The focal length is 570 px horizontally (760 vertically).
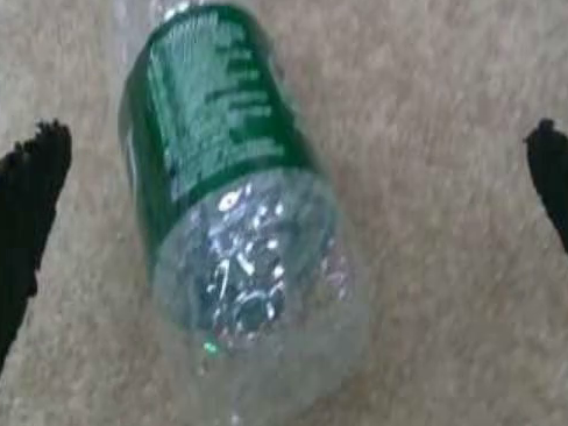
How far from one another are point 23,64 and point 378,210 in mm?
166

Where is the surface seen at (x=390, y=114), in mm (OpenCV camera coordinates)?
(43, -30, 228)

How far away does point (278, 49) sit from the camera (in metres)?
0.244

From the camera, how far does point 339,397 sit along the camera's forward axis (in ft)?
0.628

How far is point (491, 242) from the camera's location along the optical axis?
20.7cm

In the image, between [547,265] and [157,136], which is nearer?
[157,136]

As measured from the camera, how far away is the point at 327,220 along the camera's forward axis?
156mm

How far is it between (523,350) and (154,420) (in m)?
0.123

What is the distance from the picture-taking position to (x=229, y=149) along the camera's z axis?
0.493 ft

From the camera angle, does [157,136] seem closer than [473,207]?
Yes

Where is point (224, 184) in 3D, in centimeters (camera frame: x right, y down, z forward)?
(-1.6, -0.6, 14.7)

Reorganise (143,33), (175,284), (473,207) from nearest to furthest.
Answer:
(175,284) < (143,33) < (473,207)

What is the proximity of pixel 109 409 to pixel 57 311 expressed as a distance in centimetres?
3.5

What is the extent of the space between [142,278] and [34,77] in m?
0.096

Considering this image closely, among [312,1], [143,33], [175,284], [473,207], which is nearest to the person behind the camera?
[175,284]

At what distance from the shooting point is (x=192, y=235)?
0.484 ft

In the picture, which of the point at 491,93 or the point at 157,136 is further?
the point at 491,93

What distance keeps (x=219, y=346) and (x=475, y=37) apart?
15.5 centimetres

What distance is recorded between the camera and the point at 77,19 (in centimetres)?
25.8

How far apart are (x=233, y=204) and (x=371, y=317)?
0.074 m

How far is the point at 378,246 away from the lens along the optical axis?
20.9cm

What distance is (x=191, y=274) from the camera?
5.83 inches

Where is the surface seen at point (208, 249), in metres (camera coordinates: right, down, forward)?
(-0.020, 0.007, 0.147)
